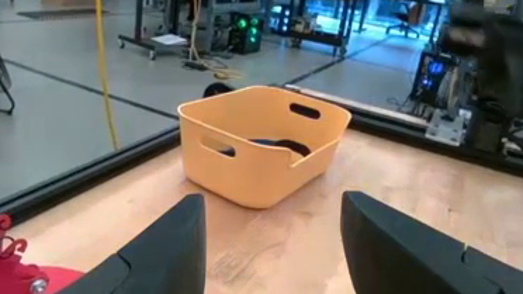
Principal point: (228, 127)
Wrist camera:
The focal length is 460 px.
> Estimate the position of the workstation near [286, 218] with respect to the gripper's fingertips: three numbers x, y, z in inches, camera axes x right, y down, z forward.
(1.9, 2.9, 13.7)
